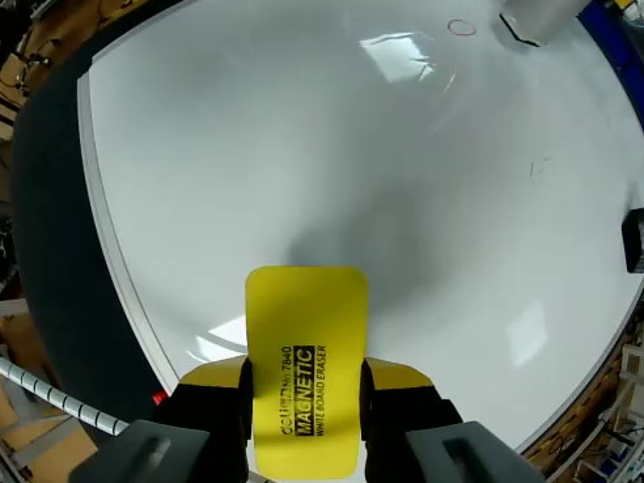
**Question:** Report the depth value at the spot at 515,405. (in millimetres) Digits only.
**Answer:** 172

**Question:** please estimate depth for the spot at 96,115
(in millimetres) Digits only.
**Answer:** 168

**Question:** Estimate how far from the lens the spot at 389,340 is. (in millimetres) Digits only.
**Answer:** 169

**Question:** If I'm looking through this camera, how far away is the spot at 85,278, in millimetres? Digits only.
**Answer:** 160

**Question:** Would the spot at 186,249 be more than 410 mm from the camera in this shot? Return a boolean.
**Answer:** false

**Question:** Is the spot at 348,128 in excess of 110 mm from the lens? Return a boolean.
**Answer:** true

